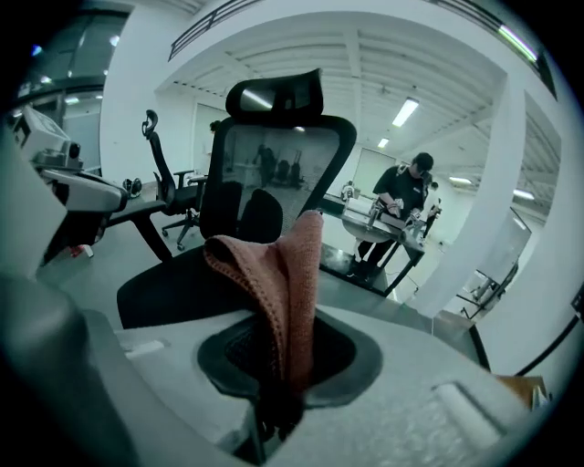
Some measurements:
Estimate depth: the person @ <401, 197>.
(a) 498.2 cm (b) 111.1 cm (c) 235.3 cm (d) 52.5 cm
b
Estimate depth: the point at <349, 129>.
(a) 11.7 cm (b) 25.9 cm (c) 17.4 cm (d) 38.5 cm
b
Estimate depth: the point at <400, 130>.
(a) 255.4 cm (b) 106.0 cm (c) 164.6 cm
a
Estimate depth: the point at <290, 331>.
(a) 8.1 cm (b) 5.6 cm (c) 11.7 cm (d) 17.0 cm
a
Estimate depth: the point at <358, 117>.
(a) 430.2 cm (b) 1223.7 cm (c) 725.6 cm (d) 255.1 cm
d
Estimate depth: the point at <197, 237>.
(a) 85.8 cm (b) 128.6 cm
b
